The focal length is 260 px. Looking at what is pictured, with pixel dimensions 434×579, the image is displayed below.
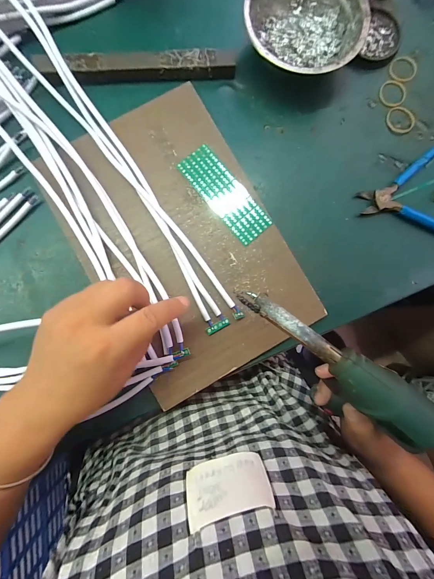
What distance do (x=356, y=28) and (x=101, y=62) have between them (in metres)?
0.27

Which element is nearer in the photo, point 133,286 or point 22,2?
point 133,286

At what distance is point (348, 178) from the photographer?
0.979 feet

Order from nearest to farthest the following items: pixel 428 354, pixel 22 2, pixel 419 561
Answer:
1. pixel 419 561
2. pixel 22 2
3. pixel 428 354

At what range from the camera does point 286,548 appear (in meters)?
0.15

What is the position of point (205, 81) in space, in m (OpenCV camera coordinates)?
(-0.013, -0.238, 0.299)

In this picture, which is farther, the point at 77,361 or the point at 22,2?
the point at 22,2

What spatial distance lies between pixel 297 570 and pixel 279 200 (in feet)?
0.98

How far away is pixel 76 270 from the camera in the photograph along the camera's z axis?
28.7 cm

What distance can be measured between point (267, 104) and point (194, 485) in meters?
0.37

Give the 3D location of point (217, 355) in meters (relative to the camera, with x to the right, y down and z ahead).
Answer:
(0.000, 0.069, 0.274)

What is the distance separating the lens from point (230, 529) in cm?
16.3

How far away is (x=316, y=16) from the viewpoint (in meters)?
0.30

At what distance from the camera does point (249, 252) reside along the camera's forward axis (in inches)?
11.07

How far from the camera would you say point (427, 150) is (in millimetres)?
293

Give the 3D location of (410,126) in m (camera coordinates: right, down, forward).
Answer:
(0.222, -0.188, 0.297)

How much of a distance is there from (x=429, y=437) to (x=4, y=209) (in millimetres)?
436

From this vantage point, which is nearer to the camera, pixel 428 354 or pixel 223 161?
pixel 223 161

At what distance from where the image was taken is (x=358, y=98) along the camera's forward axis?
299 mm

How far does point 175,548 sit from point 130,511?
4.0 cm

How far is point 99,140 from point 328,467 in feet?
1.22

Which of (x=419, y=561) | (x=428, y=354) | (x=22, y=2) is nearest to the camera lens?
(x=419, y=561)

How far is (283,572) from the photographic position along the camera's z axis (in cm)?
14.7
